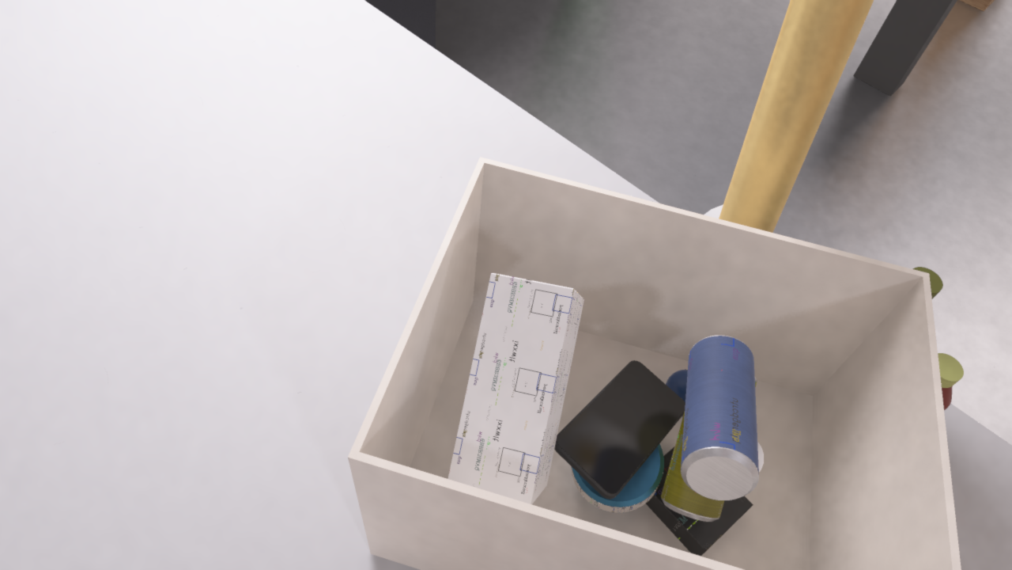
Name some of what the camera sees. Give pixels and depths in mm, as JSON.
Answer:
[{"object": "box", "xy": [516, 387], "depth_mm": 530}]

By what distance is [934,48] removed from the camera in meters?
2.38

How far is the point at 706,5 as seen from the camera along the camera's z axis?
7.936 ft

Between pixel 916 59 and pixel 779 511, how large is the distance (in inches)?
76.56

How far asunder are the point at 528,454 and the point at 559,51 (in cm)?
188.0

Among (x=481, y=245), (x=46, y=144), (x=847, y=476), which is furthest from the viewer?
(x=46, y=144)

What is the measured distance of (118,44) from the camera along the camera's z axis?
103.3cm

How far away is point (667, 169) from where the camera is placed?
1.93 meters

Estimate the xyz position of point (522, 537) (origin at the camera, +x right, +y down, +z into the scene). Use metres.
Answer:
(0.012, 0.175, 0.496)

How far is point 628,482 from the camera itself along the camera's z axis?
2.101 ft

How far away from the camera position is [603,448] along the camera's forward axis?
621 mm

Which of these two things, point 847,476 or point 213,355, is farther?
point 213,355

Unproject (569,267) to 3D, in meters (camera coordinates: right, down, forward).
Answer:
(0.064, -0.018, 0.721)

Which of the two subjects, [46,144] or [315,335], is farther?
[46,144]

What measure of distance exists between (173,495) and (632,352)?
48.2 cm

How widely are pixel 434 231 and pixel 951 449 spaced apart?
2.040 feet

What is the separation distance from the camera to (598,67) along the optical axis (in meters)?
2.16

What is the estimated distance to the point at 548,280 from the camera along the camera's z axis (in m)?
0.75
